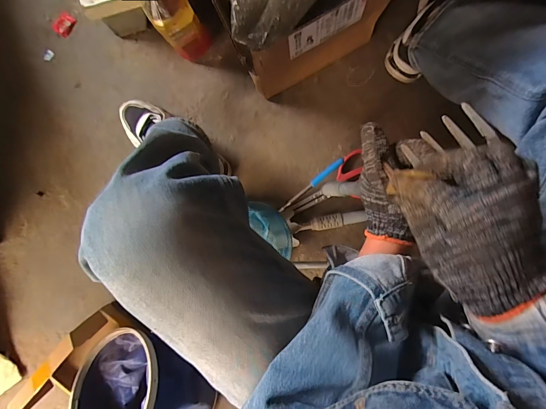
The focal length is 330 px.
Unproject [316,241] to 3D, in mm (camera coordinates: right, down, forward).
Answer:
(99, 84, 729)

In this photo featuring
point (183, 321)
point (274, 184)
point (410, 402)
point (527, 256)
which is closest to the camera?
point (410, 402)

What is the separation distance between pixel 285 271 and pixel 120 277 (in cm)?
16.6

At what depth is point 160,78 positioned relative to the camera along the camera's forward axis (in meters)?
0.733

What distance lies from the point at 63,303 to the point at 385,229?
30.57 inches

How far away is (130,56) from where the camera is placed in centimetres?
73.3

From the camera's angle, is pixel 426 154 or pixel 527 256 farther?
pixel 426 154

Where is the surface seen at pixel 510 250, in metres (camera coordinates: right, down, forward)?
(0.167, 0.032, 0.224)

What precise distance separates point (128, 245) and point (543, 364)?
32.6cm

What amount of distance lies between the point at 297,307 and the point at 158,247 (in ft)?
0.524

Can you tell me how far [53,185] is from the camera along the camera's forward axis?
29.70 inches

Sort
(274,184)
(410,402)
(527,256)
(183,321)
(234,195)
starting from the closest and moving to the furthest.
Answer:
1. (410,402)
2. (527,256)
3. (183,321)
4. (234,195)
5. (274,184)

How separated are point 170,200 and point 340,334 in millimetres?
191

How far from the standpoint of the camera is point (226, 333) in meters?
0.289

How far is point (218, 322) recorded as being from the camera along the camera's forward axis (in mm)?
284

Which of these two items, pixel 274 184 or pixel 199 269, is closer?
pixel 199 269

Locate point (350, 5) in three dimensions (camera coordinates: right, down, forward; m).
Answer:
(0.112, -0.286, 0.474)

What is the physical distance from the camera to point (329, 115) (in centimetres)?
70.9

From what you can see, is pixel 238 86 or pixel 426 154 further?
pixel 238 86

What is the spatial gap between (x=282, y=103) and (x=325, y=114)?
98 millimetres

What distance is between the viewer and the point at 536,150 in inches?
15.05

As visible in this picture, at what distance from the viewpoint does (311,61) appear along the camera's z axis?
68.8 centimetres

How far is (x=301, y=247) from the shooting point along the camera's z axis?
2.386 ft
